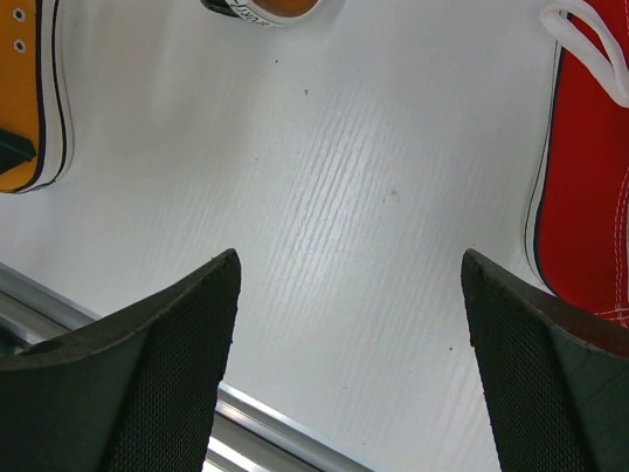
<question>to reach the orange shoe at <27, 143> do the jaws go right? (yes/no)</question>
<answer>No.</answer>
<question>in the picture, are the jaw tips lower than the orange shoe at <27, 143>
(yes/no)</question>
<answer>Yes.</answer>
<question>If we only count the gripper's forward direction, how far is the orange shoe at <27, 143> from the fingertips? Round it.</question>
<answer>6in.</answer>
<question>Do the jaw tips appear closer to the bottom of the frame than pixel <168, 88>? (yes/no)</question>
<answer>Yes.</answer>
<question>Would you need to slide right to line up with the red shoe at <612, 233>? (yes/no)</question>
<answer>Yes.</answer>
